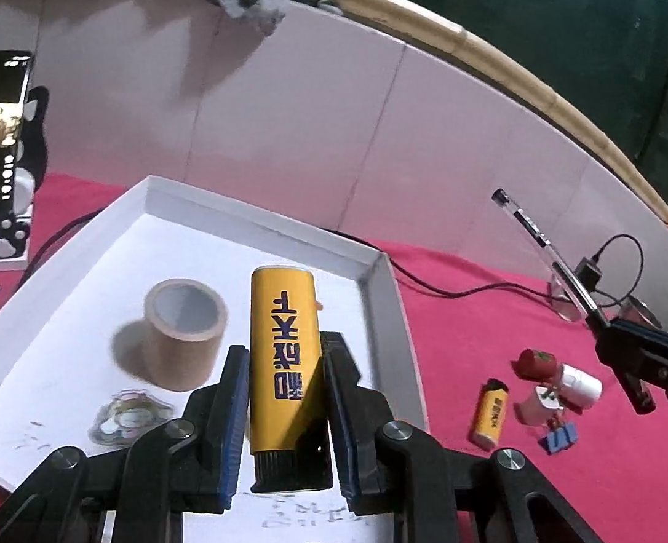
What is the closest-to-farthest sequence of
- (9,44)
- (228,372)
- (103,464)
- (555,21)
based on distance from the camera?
1. (103,464)
2. (228,372)
3. (9,44)
4. (555,21)

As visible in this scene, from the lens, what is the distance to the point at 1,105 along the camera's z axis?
18.9cm

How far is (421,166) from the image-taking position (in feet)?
1.48

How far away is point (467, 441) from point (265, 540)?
0.578 ft

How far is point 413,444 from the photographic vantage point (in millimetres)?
76

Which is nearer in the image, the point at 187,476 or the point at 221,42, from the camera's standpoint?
the point at 187,476

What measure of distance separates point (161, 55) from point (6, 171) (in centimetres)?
19.1

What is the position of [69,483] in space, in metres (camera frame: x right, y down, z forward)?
(-0.050, 0.042, 0.052)

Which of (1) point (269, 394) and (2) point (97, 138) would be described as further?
(2) point (97, 138)

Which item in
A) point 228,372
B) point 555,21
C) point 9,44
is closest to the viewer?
point 228,372

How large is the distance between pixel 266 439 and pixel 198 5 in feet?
1.23

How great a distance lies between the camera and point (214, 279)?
1.003 feet

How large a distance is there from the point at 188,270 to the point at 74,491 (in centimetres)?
26.5

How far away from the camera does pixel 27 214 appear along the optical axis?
25.4cm

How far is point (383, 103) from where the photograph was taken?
39.4 centimetres

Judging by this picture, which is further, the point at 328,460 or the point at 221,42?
the point at 221,42

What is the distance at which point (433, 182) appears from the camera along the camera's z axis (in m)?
0.47

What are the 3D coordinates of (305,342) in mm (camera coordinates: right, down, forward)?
(-9, 22, 118)

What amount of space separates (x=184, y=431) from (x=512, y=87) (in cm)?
56.9

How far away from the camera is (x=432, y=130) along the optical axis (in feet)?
1.40

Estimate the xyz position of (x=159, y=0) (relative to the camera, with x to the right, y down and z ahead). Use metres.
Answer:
(-0.160, -0.265, 0.269)

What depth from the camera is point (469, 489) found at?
69 mm

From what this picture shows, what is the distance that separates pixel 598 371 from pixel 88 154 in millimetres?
709
